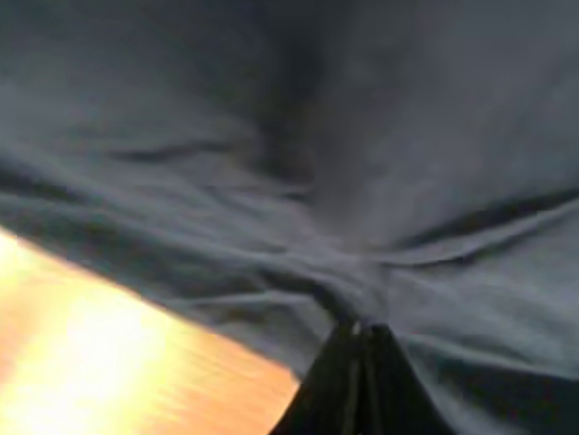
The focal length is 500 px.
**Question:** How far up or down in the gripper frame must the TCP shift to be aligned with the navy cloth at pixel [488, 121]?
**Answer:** up 2.8 centimeters

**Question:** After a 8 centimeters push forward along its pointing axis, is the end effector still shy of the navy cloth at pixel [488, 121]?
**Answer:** no

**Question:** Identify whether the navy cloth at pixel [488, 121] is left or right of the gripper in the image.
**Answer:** right

